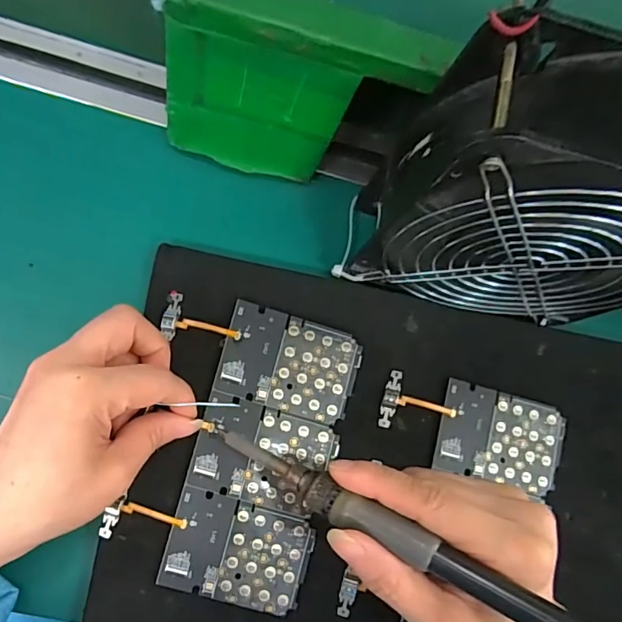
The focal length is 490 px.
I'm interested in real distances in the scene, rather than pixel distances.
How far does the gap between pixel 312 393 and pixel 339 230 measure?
4.26 inches

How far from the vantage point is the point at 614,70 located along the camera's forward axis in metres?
0.217

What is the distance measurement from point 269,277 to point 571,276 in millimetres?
157

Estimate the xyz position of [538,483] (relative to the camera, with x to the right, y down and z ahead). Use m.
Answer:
(0.137, 0.109, 0.310)

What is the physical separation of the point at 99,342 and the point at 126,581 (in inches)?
5.27

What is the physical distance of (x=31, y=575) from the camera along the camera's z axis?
224 mm

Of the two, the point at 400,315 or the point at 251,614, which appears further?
the point at 400,315

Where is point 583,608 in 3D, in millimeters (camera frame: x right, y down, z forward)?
(163, 181, 294)

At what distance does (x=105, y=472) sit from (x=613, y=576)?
0.318m

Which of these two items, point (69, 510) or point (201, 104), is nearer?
point (69, 510)

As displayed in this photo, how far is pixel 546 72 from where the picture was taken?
0.221m

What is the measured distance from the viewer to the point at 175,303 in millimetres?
281

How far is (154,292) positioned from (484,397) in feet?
0.689

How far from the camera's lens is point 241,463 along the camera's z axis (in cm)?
26.4

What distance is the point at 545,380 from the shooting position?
336mm

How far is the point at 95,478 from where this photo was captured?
0.195m

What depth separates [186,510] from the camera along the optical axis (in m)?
0.248

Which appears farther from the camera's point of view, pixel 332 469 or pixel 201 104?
pixel 201 104

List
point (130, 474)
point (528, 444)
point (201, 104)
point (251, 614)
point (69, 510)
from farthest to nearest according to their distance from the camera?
point (528, 444) > point (201, 104) > point (251, 614) > point (130, 474) > point (69, 510)

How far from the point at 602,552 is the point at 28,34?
0.480 meters

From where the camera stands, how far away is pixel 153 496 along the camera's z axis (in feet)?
0.815

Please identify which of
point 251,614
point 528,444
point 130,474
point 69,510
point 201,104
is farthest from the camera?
point 528,444

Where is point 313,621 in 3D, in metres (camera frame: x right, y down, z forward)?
(0.002, 0.177, 0.253)
